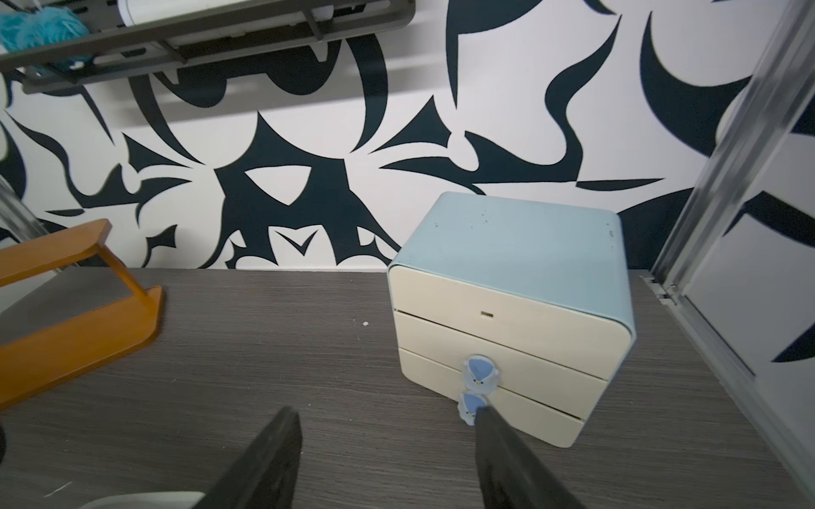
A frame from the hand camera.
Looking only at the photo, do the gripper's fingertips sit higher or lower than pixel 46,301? lower
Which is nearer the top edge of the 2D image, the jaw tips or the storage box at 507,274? the storage box at 507,274
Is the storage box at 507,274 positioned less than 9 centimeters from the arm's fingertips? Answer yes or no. no
